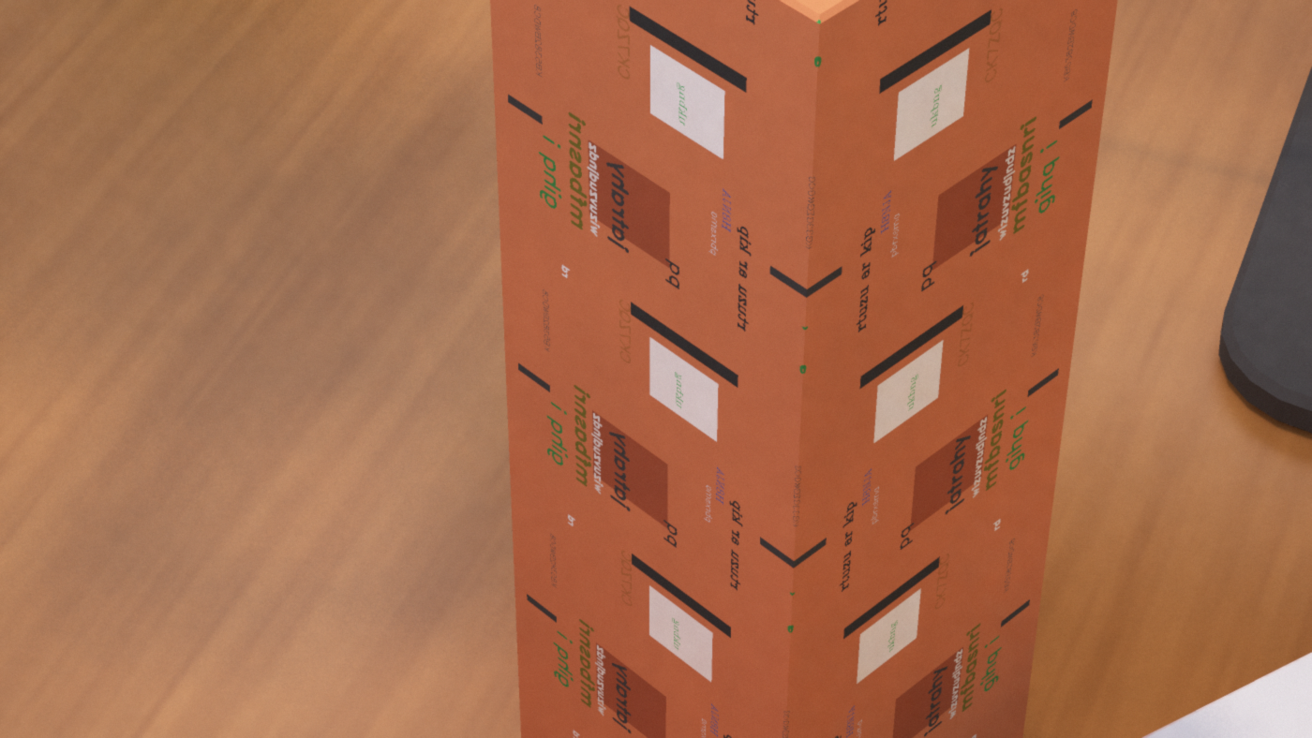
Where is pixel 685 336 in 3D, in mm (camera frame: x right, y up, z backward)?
(5, 5, -480)

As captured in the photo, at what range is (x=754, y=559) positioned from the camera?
0.497 metres

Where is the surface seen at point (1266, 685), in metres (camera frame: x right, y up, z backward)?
(0.110, -0.057, -0.553)

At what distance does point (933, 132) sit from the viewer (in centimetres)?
45.3

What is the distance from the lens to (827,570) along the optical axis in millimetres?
499

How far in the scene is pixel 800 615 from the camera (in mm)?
500

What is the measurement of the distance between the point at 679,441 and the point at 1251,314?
0.741ft

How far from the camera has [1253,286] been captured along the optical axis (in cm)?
68.8

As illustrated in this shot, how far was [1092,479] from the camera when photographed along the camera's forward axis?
25.85 inches

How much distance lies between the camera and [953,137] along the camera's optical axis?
0.458 m

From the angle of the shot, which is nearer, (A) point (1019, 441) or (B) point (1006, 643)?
(A) point (1019, 441)

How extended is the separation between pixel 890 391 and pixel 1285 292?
0.751 ft

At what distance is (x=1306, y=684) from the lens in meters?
0.553

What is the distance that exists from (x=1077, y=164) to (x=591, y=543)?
4.34 inches

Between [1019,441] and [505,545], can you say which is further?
[505,545]

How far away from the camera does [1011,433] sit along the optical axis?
1.712 feet

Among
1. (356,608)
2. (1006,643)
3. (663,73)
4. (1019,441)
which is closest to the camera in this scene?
(663,73)

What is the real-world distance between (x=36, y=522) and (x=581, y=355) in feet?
0.613

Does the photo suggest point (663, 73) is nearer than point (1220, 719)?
Yes

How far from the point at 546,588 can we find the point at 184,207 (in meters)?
0.206

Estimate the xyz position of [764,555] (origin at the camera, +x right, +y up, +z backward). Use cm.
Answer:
(1.7, -3.0, -49.5)

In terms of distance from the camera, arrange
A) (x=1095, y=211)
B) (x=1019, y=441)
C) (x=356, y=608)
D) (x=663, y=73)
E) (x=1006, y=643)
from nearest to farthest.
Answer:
(x=663, y=73)
(x=1019, y=441)
(x=1006, y=643)
(x=356, y=608)
(x=1095, y=211)

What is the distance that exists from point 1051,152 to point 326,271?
26.3cm
